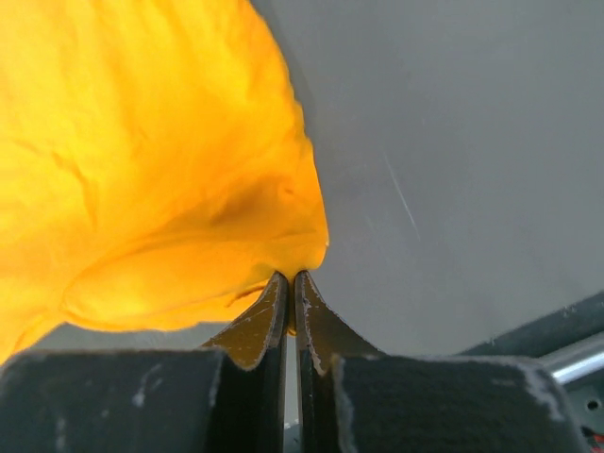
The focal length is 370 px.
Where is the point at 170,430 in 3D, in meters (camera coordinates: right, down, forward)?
(-0.011, 0.016, 0.029)

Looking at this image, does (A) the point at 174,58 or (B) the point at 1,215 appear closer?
(A) the point at 174,58

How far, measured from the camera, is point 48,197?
0.259m

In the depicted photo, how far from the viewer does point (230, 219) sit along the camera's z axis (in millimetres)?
245

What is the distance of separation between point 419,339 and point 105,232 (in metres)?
0.234

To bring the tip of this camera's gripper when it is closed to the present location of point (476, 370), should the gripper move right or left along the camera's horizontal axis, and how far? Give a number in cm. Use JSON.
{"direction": "right", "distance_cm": 1.9}

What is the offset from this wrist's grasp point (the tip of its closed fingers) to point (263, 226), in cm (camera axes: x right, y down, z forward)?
(-2.1, -2.3, 9.1)

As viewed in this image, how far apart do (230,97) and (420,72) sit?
0.124 m

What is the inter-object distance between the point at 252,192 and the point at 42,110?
0.158 m

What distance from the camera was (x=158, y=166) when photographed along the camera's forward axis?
0.825 feet

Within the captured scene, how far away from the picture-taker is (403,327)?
0.259 metres

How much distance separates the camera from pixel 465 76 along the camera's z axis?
23.8cm

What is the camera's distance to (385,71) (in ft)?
0.790

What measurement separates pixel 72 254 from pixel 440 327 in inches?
10.47

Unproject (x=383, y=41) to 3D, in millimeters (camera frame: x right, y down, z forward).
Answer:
(53, -123, 239)

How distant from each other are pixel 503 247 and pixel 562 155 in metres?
0.071

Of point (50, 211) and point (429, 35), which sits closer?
point (429, 35)

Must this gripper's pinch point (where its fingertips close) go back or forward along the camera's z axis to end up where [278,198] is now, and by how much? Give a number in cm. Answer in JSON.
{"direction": "forward", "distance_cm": 9.1}

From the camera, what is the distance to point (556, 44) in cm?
23.3

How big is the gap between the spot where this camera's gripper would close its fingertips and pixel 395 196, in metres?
0.128

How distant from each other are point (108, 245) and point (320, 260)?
149 millimetres

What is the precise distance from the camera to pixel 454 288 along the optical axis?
0.833ft

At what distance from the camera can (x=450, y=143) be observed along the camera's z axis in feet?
0.798

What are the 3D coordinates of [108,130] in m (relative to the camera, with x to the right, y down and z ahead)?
(-0.133, -0.068, 0.251)

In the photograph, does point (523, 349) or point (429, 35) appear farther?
point (523, 349)
